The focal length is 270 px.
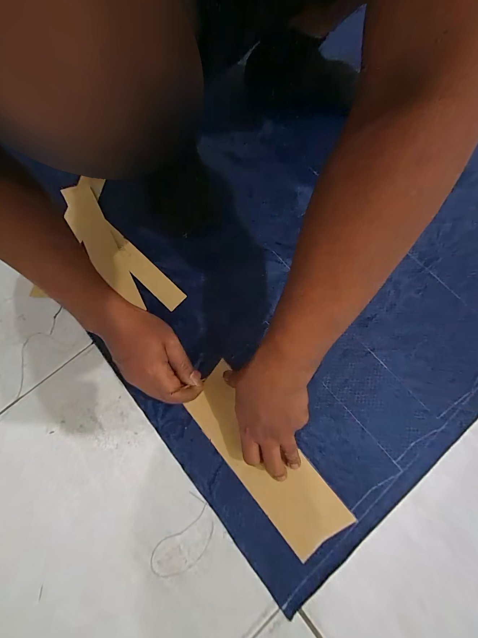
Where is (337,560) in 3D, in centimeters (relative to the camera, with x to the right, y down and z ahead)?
(11.6, 28.5, 32.1)

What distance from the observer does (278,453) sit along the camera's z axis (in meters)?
0.303

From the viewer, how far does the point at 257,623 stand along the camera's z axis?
0.305 meters

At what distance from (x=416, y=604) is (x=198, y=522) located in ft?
0.864

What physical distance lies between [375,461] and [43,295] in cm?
52.4

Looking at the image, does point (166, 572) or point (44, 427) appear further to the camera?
point (44, 427)

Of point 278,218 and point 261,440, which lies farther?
point 278,218

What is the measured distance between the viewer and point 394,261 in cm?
19.3

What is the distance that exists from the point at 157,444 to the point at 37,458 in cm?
15.6

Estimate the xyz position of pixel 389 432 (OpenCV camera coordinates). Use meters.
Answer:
(0.195, 0.146, 0.352)

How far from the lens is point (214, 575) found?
31.8 centimetres

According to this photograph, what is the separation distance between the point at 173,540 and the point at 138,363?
226mm

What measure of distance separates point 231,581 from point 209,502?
0.084 m

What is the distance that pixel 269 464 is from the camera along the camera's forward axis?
304 millimetres

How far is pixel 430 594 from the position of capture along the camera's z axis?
31.0 cm

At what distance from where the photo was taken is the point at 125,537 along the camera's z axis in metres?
0.330

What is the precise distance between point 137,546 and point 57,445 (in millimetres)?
161

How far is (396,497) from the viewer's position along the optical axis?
13.13 inches

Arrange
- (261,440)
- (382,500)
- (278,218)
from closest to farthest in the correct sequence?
(261,440), (382,500), (278,218)

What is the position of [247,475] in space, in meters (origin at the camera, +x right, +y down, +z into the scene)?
(0.010, 0.198, 0.345)

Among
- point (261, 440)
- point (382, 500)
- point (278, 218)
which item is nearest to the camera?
point (261, 440)

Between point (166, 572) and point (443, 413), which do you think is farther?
point (443, 413)

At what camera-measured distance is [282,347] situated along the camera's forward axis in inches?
8.77
